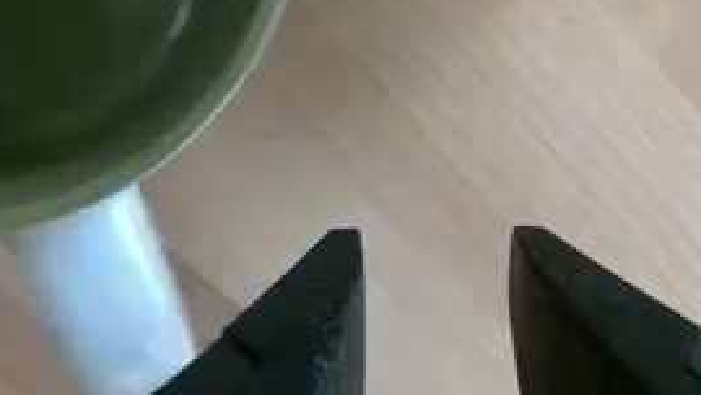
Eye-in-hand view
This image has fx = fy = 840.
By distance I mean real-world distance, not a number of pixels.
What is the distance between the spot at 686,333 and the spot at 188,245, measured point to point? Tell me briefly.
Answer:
Around 147 millimetres, point to point.
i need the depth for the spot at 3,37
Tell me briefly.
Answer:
That's 184 millimetres.
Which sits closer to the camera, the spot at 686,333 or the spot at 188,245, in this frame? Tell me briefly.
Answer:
The nearer one is the spot at 686,333.
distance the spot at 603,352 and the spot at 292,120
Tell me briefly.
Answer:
About 142 millimetres, straight-line.
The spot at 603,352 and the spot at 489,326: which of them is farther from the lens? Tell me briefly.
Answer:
It would be the spot at 489,326.
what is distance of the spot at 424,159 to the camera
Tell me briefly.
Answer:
I'd estimate 220 millimetres.
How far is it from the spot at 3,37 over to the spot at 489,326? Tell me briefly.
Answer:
roughly 143 millimetres
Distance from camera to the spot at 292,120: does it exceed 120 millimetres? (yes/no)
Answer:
yes
